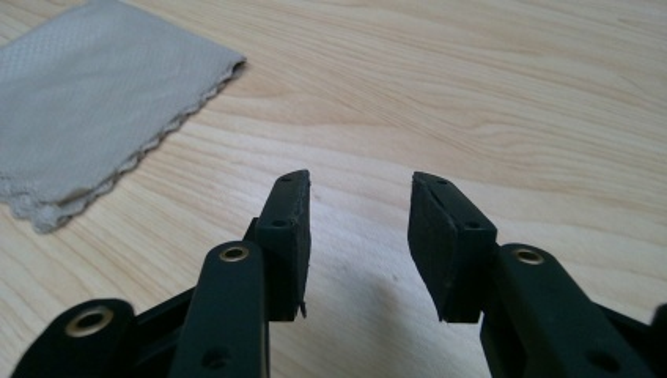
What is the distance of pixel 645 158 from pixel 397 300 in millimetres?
139

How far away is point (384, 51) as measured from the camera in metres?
0.20

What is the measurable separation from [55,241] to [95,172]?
34 mm

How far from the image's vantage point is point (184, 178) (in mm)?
153

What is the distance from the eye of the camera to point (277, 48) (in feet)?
0.68

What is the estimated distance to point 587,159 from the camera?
158mm

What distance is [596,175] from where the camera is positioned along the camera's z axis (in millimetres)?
153

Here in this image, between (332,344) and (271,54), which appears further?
(271,54)

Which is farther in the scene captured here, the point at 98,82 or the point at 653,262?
the point at 98,82

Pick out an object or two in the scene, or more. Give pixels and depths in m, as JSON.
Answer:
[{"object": "cloth", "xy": [87, 101], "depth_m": 0.180}]

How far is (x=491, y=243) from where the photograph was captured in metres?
0.07

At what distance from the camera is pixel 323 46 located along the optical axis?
206mm

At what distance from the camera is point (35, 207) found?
145mm

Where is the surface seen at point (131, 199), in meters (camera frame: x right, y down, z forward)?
(-0.087, 0.005, 0.147)

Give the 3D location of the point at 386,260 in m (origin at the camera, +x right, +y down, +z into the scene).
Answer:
(0.020, 0.027, 0.131)

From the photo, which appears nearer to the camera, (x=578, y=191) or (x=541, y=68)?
(x=578, y=191)

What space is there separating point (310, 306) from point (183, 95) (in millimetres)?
131

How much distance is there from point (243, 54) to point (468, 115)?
0.432ft
